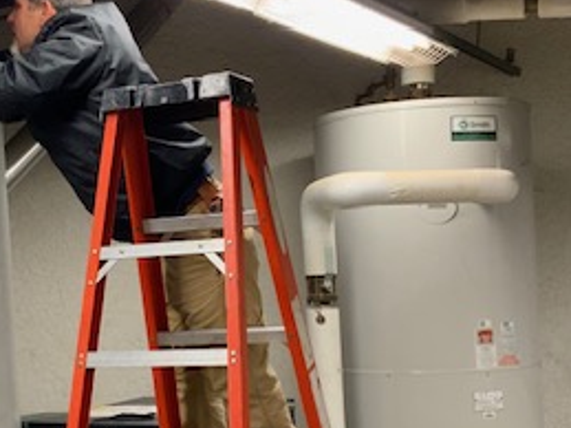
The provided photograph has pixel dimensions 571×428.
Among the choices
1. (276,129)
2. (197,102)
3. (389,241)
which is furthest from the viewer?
(276,129)

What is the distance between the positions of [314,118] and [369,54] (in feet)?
3.39

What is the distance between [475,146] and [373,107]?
359 mm

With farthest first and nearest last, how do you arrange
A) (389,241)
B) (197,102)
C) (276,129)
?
(276,129) → (389,241) → (197,102)

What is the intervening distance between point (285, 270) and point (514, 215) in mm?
1866

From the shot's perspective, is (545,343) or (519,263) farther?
(545,343)

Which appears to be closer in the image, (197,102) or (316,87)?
(197,102)

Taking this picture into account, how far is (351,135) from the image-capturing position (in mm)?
3726

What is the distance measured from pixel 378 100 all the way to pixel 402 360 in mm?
997

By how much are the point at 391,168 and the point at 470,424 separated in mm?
894

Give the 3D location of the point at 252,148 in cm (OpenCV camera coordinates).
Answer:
(-7, -12, 206)

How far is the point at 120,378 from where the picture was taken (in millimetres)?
4123

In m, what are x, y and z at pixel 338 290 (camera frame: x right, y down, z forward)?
(0.18, 0.27, 3.76)

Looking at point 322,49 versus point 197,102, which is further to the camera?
point 322,49

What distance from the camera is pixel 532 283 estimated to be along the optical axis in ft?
12.6

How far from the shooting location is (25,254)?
4.04 m

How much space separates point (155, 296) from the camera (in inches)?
86.7

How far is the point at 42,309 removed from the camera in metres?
4.04

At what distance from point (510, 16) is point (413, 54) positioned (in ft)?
1.37

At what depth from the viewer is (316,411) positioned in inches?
80.5

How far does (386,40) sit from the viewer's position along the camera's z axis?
3.41 meters

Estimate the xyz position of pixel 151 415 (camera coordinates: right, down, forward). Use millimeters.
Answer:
(-371, 560, 2911)

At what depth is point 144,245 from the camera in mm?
1921
